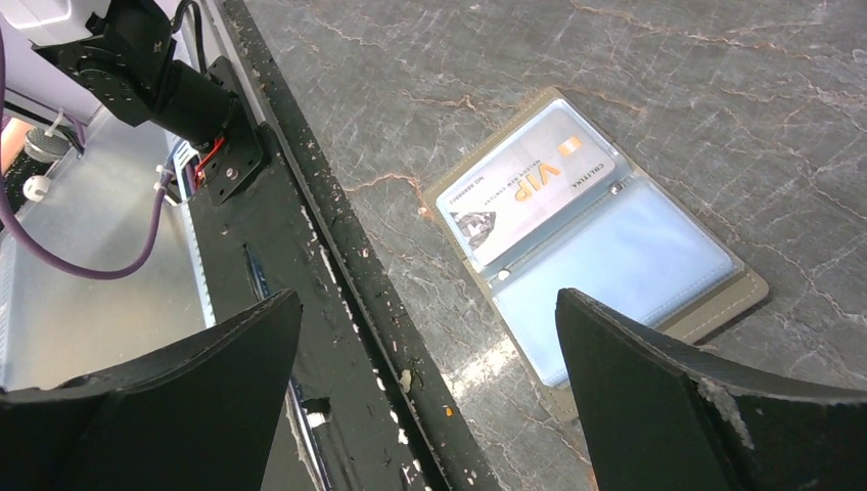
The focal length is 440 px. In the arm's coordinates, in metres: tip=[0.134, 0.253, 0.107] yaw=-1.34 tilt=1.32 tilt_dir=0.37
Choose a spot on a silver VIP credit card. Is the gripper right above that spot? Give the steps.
Silver VIP credit card: at (543, 168)
Where the gripper would land: (512, 339)
Gap right in the image ≈ 0.025 m
Gap up in the image ≈ 0.090 m
Image right, in the arm's axes = (cos(yaw), sin(yaw)) = (cos(-1.34), sin(-1.34)) = (0.229, -0.973)
Image up, in the arm's axes = (-sin(yaw), cos(yaw)) = (0.973, 0.229)
Move = gap right × image right + gap up × image up = 0.025 × (0.229, -0.973) + 0.090 × (0.973, 0.229) = (0.093, -0.004) m
New position = tip + move = (0.134, 0.253) + (0.093, -0.004) = (0.227, 0.249) m
Distance to move = √(0.093² + (-0.004)²) = 0.093 m
Lined up (within 0.02 m)? 0.093 ≥ 0.02, so no
